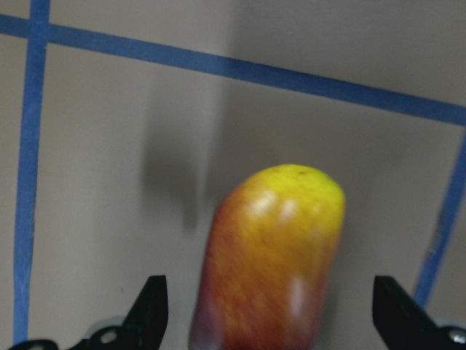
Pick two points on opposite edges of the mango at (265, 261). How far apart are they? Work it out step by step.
Real size ≈ 6.4 cm
Edges: (206, 249), (328, 274)
Size in the image = √((328 - 206)² + (274 - 249)²) = 125 px
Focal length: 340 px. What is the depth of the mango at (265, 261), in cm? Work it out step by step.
Distance from the camera = focal length × real size / size in the image = 340 × 6.4 / 125 = 17.4 cm
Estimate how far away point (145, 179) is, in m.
0.196
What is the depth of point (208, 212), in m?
0.202
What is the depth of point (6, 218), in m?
0.204
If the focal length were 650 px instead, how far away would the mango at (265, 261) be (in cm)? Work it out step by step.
Distance from the camera = focal length × real size / size in the image = 650 × 6.4 / 125 = 33.3 cm
